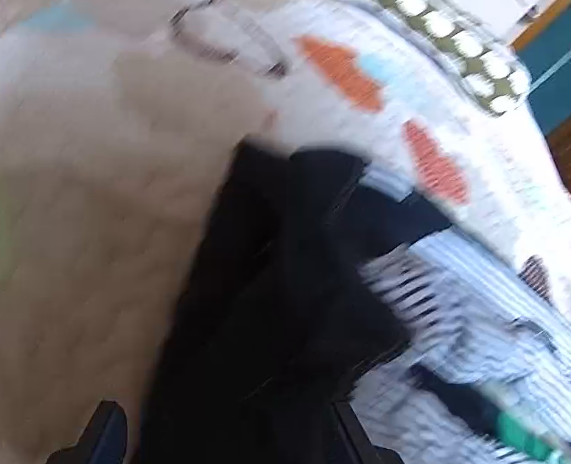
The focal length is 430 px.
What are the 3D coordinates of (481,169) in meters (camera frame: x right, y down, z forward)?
(0.217, -0.075, 0.433)

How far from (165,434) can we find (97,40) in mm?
231

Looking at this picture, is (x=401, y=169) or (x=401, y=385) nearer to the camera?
(x=401, y=385)

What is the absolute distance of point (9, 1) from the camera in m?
0.214

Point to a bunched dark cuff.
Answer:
[277,318]

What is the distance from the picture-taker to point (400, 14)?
53.7 cm

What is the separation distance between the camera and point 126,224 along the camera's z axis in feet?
0.576

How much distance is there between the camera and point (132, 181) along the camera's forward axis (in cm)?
18.9

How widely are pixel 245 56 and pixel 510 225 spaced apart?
1.004 feet

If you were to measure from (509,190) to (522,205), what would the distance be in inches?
1.03

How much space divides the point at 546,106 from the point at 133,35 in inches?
132.46

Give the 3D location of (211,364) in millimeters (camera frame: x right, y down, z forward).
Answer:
(-26, 46, 143)

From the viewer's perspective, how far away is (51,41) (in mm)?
209

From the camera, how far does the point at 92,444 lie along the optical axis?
7.9cm

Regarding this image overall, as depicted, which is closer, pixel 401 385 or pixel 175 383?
pixel 175 383

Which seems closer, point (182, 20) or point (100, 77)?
point (100, 77)

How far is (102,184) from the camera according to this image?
18.0 centimetres

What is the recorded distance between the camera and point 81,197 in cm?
17.1
